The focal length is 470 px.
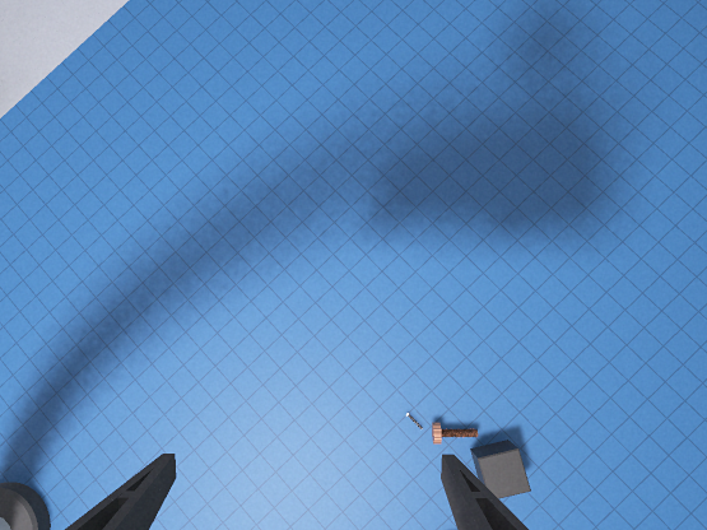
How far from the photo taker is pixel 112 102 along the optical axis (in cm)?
51.3

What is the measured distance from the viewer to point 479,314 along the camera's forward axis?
1.503 feet

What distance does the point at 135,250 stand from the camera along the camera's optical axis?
1.596 ft

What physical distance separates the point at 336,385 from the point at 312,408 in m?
0.03

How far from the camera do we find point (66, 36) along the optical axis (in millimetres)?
1559

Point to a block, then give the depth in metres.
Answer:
(501,469), 0.401 metres

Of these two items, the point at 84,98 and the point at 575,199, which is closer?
the point at 575,199

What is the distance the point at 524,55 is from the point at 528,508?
0.45 m

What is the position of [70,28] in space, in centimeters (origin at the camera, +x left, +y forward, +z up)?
(94.1, 156.3, 78.4)

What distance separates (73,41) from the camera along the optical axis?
155.5 centimetres

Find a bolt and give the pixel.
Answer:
[445,433]

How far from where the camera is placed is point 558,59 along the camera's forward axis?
0.49 meters

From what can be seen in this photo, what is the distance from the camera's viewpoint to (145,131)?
50.6cm

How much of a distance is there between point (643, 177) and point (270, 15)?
421 mm

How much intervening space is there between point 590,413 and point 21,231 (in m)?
0.61

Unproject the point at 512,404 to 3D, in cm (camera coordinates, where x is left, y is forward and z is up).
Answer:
(-15.1, 44.4, -13.3)

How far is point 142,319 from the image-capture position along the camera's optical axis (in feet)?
1.56
